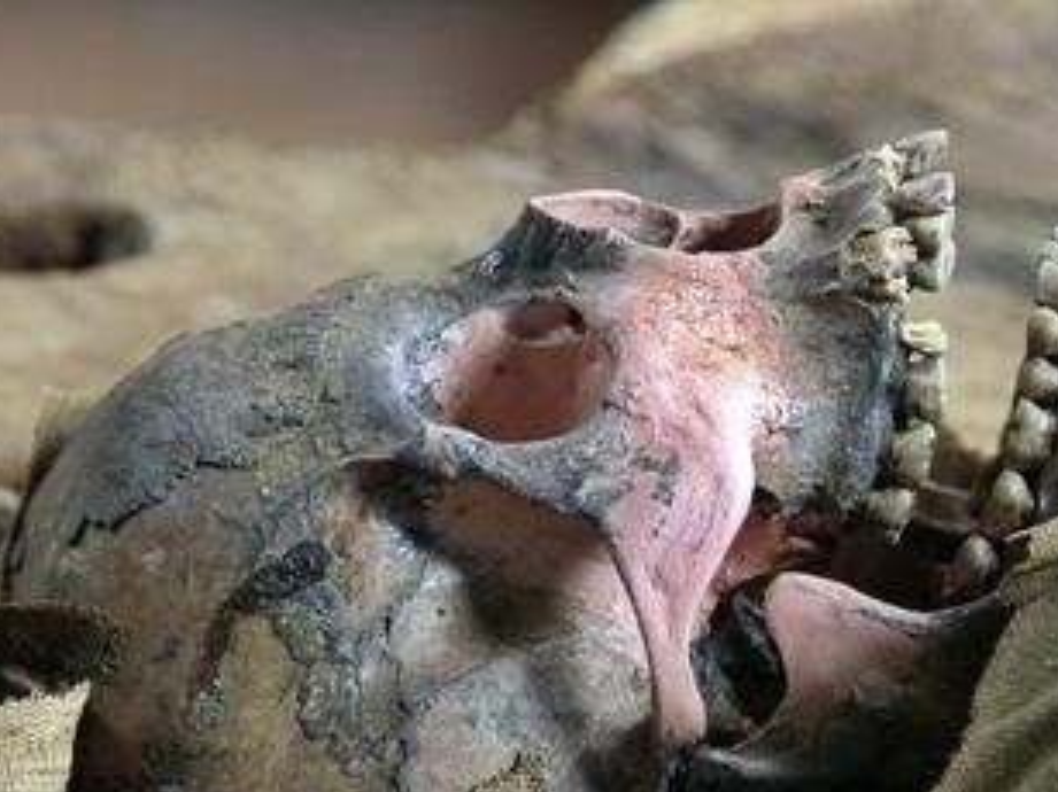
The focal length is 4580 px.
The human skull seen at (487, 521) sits 83 cm from the camera.
